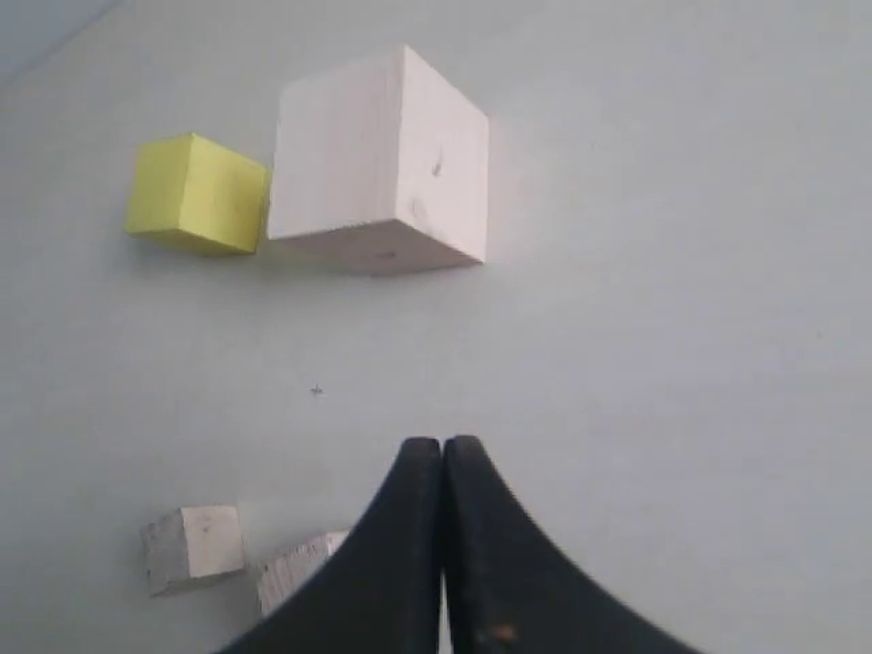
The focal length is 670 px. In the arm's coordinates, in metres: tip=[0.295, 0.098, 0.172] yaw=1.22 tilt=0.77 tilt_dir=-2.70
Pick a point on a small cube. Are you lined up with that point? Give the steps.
Small cube: pixel (195, 544)
Where the gripper would land if lowered vertically: (694, 447)
Error right in the image ≈ -0.269 m
Error up in the image ≈ -0.065 m
Image right, in the arm's axes = (cos(yaw), sin(yaw)) = (cos(1.22), sin(1.22)) = (0.344, 0.939)
Image up, in the arm's axes = (-sin(yaw), cos(yaw)) = (-0.939, 0.344)
Move = error right * image right + error up * image up = -0.269 * (0.344, 0.939) + (-0.065) * (-0.939, 0.344) = (-0.032, -0.275) m
Target = tip + move = (0.295, 0.098) + (-0.032, -0.275) = (0.263, -0.177) m
Distance to move = sqrt((-0.032)^2 + (-0.275)^2) = 0.277 m
Lined up (within 0.02 m)? 0.277 >= 0.02, so no
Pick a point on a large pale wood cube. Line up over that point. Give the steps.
Large pale wood cube: pixel (379, 190)
Where the gripper would land if lowered vertically: (694, 447)
Error right in the image ≈ -0.111 m
Error up in the image ≈ 0.108 m
Image right, in the arm's axes = (cos(yaw), sin(yaw)) = (cos(1.22), sin(1.22)) = (0.344, 0.939)
Image up, in the arm's axes = (-sin(yaw), cos(yaw)) = (-0.939, 0.344)
Move = error right * image right + error up * image up = -0.111 * (0.344, 0.939) + 0.108 * (-0.939, 0.344) = (-0.140, -0.067) m
Target = tip + move = (0.295, 0.098) + (-0.140, -0.067) = (0.155, 0.031) m
Distance to move = sqrt((-0.140)^2 + (-0.067)^2) = 0.155 m
Lined up before the move (within 0.02 m)? 0.155 >= 0.02, so no
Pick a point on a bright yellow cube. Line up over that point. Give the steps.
Bright yellow cube: pixel (198, 196)
Where the gripper would land if lowered vertically: (694, 447)
Error right in the image ≈ -0.281 m
Error up in the image ≈ 0.142 m
Image right, in the arm's axes = (cos(yaw), sin(yaw)) = (cos(1.22), sin(1.22)) = (0.344, 0.939)
Image up, in the arm's axes = (-sin(yaw), cos(yaw)) = (-0.939, 0.344)
Move = error right * image right + error up * image up = -0.281 * (0.344, 0.939) + 0.142 * (-0.939, 0.344) = (-0.230, -0.215) m
Target = tip + move = (0.295, 0.098) + (-0.230, -0.215) = (0.065, -0.117) m
Distance to move = sqrt((-0.230)^2 + (-0.215)^2) = 0.315 m
Lined up before the move (within 0.02 m)? 0.315 >= 0.02, so no
